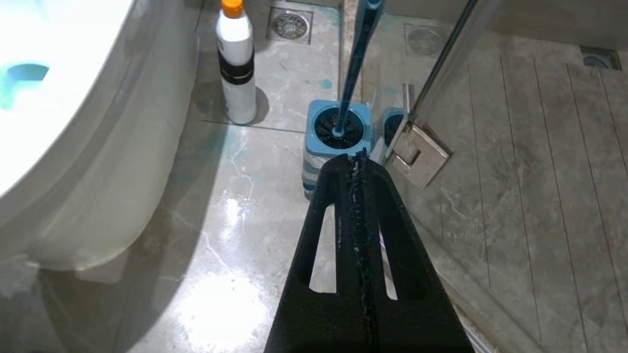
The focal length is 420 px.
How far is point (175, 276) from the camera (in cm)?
71.2
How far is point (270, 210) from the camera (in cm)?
77.8
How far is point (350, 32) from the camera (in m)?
0.916
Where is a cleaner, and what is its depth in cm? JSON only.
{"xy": [236, 60], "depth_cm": 68.1}
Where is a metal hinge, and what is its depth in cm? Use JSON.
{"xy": [419, 154], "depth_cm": 49.6}
